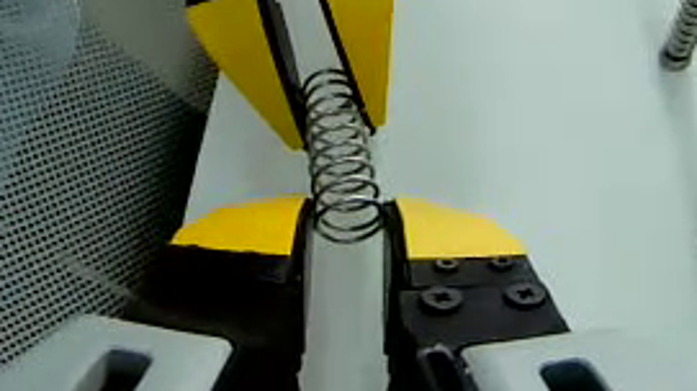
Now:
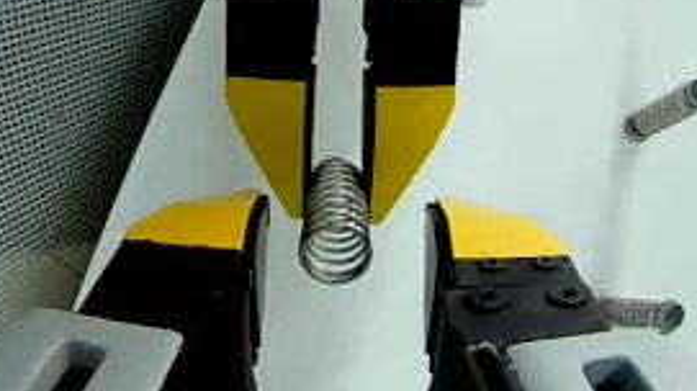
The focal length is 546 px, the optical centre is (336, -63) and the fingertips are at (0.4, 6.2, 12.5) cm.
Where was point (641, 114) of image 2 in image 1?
[670, 38]
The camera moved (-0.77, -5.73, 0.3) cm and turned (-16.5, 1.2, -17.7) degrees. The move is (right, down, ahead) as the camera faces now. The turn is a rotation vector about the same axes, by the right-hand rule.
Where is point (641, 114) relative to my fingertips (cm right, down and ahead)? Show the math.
Match in image 1: (670, 38)
Lens distortion: noticeable, but triangulation still works here
Without the rotation = (670, 38) rotated by (16.5, -1.2, 17.7) degrees = (622, -28)
Shift in y = -28 - 114 = -142 px
Pixels from centre = -28 - (-63) = 35 px
Depth = (focal length · move down - pixels from centre · move ahead) / shift = (546 · (-5.73) - 35 · 0.3) / (-142) = (-3128.58 - 10.5) / (-142) = -3139.08 / (-142) = 22.1 cm
Right of the camera ≈ 14.5 cm
Down from the camera ≈ 8.4 cm
Offset = (right, down, depth) - fingertips = (14.5, 8.4, 22.1) - (0.4, 6.2, 12.5) = (14.1, 2.2, 9.6) cm
Would the fingertips close on that exact spot? no
